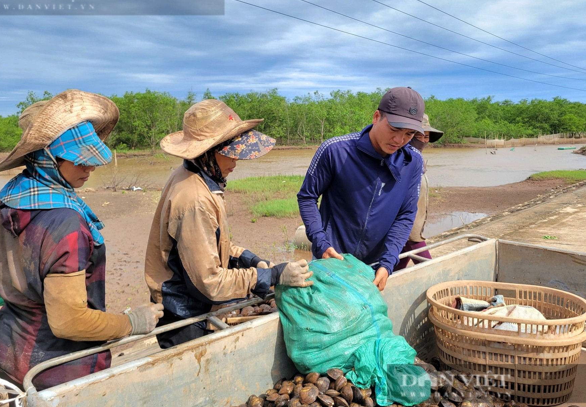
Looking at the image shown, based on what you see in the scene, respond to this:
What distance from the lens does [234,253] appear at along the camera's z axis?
106 inches

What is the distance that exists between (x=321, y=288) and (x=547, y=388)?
1.38 metres

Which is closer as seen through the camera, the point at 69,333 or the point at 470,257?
the point at 69,333

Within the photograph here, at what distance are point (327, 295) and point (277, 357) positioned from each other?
421 mm

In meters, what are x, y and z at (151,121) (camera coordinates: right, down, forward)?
(-13.47, -7.82, 43.22)

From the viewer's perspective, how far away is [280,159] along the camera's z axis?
35252mm

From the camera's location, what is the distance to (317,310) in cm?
216

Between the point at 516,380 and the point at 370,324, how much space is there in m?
0.90

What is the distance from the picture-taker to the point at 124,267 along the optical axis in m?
7.80

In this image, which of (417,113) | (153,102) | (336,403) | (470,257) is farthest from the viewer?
(153,102)

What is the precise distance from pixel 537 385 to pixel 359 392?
1.07 meters

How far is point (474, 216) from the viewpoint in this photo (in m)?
13.5

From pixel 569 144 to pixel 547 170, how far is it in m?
39.7

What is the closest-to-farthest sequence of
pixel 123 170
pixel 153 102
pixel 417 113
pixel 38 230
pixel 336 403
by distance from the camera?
pixel 38 230
pixel 336 403
pixel 417 113
pixel 123 170
pixel 153 102

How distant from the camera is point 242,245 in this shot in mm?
9172

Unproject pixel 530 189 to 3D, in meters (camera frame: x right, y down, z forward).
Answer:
(10.38, -0.63, 19.27)

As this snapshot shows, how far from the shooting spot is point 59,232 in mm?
1676

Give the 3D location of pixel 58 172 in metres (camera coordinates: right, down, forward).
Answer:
(-0.93, -0.12, 1.81)

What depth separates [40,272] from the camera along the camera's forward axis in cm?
168

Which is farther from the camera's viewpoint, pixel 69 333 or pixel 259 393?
pixel 259 393

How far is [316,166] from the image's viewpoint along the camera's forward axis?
9.84 ft

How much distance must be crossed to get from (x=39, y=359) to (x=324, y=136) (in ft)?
159

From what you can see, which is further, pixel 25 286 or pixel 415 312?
pixel 415 312
